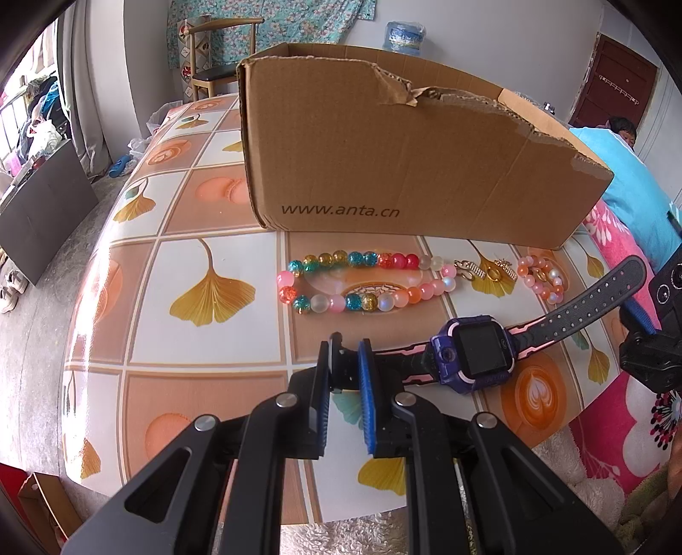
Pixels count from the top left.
Query: Camera distance of the surface at (399, 200)?
Result: 165 mm or so.
Query: Is the camera closer to the surface at (377, 391) than to the surface at (413, 315)? Return a boolean.
Result: true
Query: Does the torn open cardboard box at (405, 162) appear closer to the camera than the surface at (339, 121) in this picture? Return a boolean.
Result: false
Query: Which is farther away in this picture, the surface at (362, 96) or the patterned table at (204, 341)?
Result: The farther one is the patterned table at (204, 341).
